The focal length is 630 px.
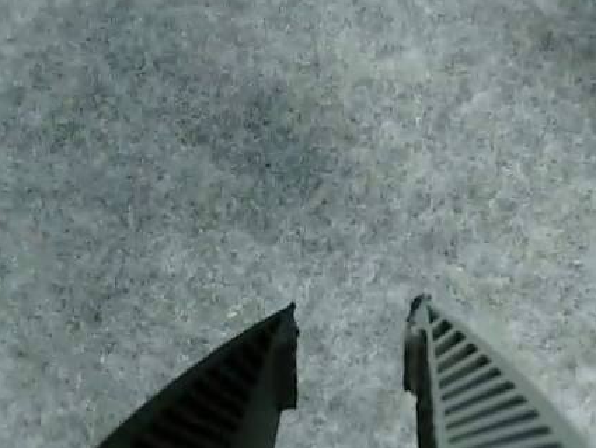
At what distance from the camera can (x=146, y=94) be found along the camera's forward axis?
0.188m

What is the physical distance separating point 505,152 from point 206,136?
0.277 feet

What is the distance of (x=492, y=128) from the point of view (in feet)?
0.563

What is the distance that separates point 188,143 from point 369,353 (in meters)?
0.079

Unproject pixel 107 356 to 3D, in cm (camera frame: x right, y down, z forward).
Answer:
(-5.5, 3.8, 18.6)

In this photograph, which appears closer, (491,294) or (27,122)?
(491,294)

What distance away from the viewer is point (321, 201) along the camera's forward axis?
178 millimetres

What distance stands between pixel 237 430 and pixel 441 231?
0.310ft

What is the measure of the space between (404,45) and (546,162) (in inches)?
1.99

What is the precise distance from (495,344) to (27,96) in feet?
0.503

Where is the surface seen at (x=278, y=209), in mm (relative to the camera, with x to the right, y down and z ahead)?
(-6, -4, 181)

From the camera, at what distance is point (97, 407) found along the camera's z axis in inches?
7.31

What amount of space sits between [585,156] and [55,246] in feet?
0.499

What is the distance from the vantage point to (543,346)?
166 mm

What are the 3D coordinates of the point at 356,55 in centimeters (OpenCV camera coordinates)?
(1.7, -4.8, 17.9)

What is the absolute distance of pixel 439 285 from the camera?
172mm

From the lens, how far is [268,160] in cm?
18.2

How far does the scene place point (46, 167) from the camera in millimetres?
192

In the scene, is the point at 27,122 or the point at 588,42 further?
the point at 27,122

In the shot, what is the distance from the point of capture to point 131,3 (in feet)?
0.625
